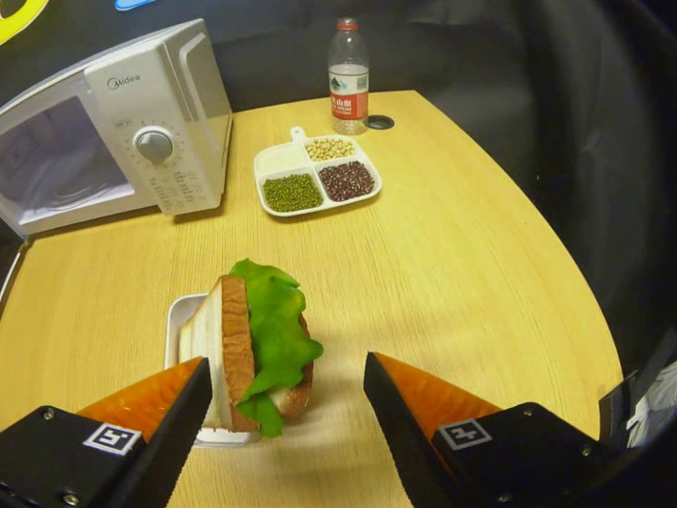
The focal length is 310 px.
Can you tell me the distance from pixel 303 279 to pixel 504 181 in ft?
1.100

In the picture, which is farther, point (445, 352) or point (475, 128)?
point (475, 128)

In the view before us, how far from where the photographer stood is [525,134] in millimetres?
660

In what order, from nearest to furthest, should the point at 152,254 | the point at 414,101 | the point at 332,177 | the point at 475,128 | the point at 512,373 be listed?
the point at 512,373 < the point at 152,254 < the point at 332,177 < the point at 414,101 < the point at 475,128

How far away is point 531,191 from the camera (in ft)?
2.632

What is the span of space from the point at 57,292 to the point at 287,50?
61.6 centimetres

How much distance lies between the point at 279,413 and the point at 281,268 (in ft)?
0.638

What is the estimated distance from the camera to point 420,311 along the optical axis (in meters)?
0.287

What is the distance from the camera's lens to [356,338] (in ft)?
0.894

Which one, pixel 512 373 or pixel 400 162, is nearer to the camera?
pixel 512 373

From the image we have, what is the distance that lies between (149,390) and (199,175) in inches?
11.17

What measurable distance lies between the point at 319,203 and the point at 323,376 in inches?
8.71

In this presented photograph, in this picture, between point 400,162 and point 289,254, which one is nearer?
point 289,254

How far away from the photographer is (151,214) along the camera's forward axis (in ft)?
1.220

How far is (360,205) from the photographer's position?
37.1 centimetres

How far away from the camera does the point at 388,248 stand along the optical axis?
0.332 meters

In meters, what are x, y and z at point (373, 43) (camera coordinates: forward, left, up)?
(0.476, -0.096, 0.475)

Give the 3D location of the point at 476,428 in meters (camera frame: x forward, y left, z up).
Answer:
(0.075, -0.047, -0.063)

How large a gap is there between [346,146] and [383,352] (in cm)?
32.7

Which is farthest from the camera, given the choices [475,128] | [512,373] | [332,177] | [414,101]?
[475,128]

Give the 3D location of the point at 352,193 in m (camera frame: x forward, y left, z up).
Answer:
(0.369, -0.019, 0.083)

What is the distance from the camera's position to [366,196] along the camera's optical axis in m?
0.361

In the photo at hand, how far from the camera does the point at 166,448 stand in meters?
0.069
